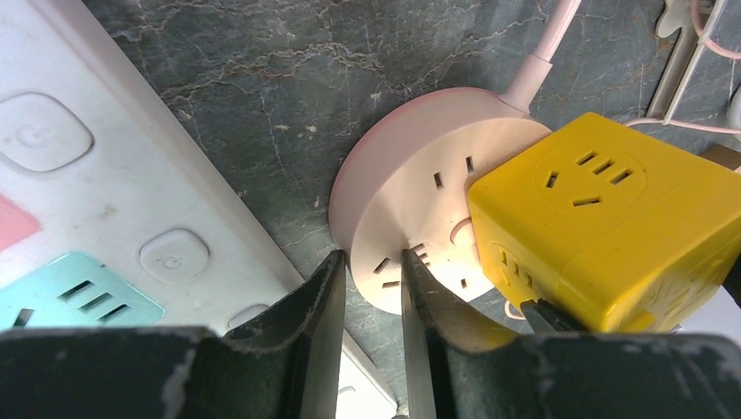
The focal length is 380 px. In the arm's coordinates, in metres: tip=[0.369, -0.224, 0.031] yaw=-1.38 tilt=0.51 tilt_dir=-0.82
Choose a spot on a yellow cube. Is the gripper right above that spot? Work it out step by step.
Yellow cube: pixel (605, 213)
Spot straight below the gripper: (371, 258)
Gap right in the picture ≈ 0.052 m
Gap up in the picture ≈ 0.038 m
Picture right, in the arm's axes = (cos(yaw), sin(yaw)) = (cos(-1.38), sin(-1.38)) = (0.190, -0.982)
Picture up, in the arm's axes = (-sin(yaw), cos(yaw)) = (0.982, 0.190)
Move = gap right · picture right + gap up · picture up = 0.052 · (0.190, -0.982) + 0.038 · (0.982, 0.190) = (0.047, -0.044) m
Target = tip + move = (0.369, -0.224) + (0.047, -0.044) = (0.416, -0.268) m
Length of the move = √(0.047² + (-0.044)²) = 0.064 m
Lined up (within 0.02 m)? 0.064 ≥ 0.02, so no
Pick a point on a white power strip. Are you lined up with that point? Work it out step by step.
White power strip: pixel (124, 213)
Spot straight below the gripper: (371, 258)
Gap right in the picture ≈ -0.069 m
Gap up in the picture ≈ 0.049 m
Picture right, in the arm's axes = (cos(yaw), sin(yaw)) = (cos(-1.38), sin(-1.38)) = (0.190, -0.982)
Picture up, in the arm's axes = (-sin(yaw), cos(yaw)) = (0.982, 0.190)
Move = gap right · picture right + gap up · picture up = -0.069 · (0.190, -0.982) + 0.049 · (0.982, 0.190) = (0.035, 0.077) m
Target = tip + move = (0.369, -0.224) + (0.035, 0.077) = (0.404, -0.147) m
Length of the move = √(0.035² + 0.077²) = 0.085 m
Lined up (within 0.02 m)? 0.085 ≥ 0.02, so no
